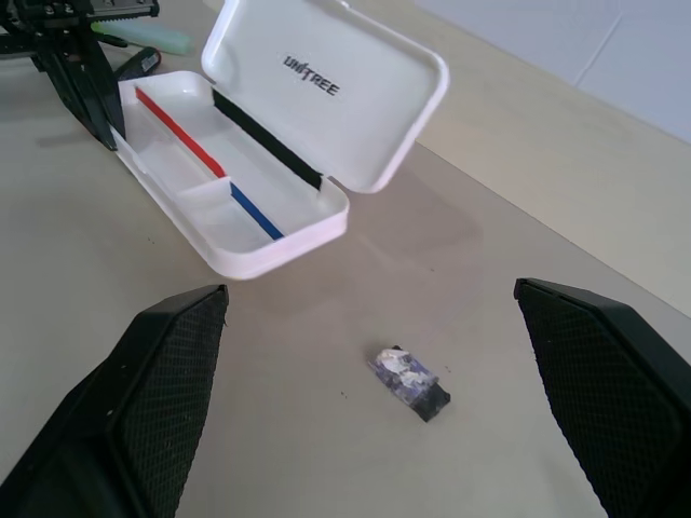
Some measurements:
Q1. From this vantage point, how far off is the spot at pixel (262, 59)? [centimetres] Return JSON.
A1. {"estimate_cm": 30.1}

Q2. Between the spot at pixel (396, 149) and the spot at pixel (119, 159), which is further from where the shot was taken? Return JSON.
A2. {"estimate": "spot at pixel (119, 159)"}

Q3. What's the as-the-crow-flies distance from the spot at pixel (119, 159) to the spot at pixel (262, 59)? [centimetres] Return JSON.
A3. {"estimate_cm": 12.3}

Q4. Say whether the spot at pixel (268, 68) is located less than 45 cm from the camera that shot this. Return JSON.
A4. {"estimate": true}

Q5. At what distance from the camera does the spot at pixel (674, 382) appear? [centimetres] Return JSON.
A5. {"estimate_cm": 5.9}

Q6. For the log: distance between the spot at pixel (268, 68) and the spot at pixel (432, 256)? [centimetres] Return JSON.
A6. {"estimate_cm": 17.7}

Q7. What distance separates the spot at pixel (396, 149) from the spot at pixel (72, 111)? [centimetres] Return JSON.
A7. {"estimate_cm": 21.5}

